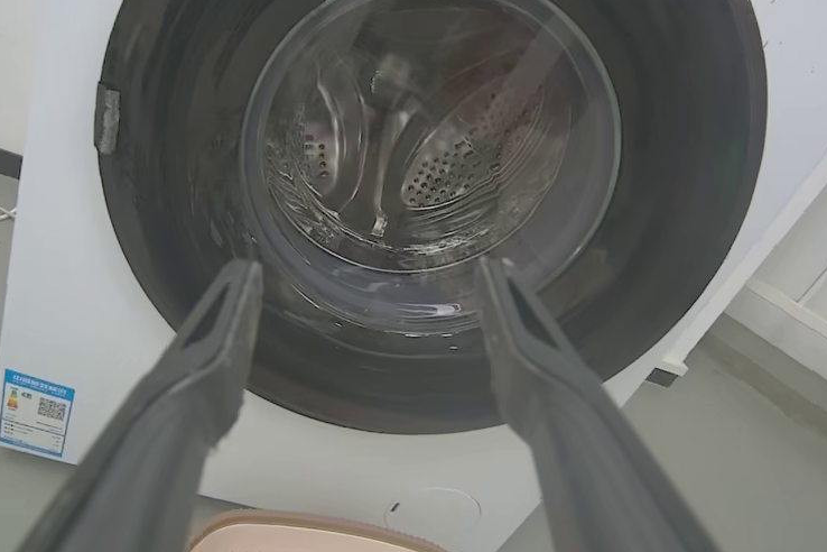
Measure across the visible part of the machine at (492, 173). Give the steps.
True size ≈ 60.8 cm
Edges: (30, 115), (781, 210)
Apparent size = √((781 - 30)² + (210 - 115)²) = 757 px
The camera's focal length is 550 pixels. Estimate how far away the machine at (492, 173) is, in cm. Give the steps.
Distance from the camera = focal length · true size / apparent size = 550 · 60.8 / 757 = 44.2 cm
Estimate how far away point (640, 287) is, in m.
0.455
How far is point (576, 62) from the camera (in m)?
0.411
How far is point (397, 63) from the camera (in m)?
0.434
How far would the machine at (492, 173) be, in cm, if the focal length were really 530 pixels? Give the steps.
Distance from the camera = focal length · true size / apparent size = 530 · 60.8 / 757 = 42.6 cm
